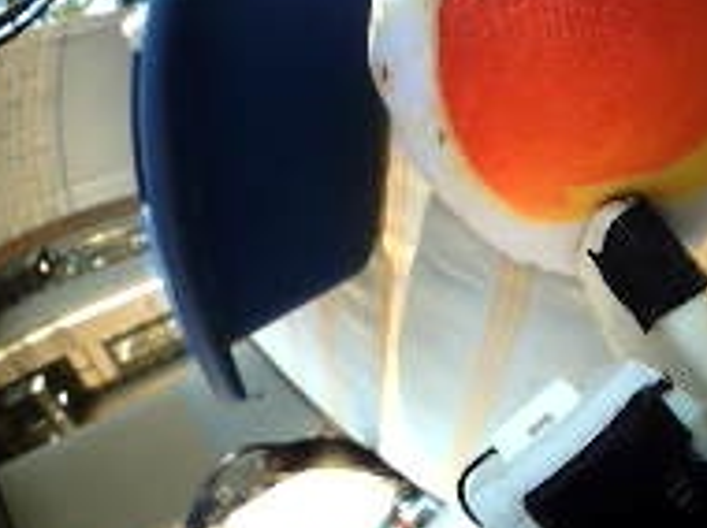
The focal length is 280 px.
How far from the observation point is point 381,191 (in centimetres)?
13.5

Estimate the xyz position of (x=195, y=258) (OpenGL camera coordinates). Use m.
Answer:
(-0.042, 0.001, -0.073)

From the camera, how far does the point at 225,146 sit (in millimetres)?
71

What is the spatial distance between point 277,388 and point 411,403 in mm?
3997

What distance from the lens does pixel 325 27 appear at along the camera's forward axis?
0.242 ft

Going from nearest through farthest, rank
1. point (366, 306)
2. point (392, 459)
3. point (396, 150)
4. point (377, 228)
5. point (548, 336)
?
point (548, 336) < point (396, 150) < point (377, 228) < point (366, 306) < point (392, 459)

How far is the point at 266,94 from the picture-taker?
7.2cm

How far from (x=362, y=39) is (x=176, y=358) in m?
5.418

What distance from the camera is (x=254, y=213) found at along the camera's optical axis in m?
0.088

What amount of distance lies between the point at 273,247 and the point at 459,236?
0.242 ft

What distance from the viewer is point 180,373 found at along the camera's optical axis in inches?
158.24

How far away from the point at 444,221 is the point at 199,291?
3.74 inches

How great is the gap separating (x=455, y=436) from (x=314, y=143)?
189 mm

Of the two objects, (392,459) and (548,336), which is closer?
(548,336)

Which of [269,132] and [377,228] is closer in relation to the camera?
[269,132]

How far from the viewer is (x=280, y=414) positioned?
335.9 centimetres

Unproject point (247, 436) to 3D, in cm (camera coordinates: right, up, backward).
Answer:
(-135.7, -206.5, -311.8)

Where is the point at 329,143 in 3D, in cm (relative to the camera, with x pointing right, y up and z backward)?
(-1.0, 4.3, -9.8)

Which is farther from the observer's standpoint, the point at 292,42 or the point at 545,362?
the point at 545,362

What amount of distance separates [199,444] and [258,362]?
144.6 centimetres

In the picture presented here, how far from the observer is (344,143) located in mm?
104

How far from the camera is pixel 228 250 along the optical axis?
86 millimetres

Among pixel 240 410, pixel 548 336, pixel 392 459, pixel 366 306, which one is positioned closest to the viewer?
pixel 548 336
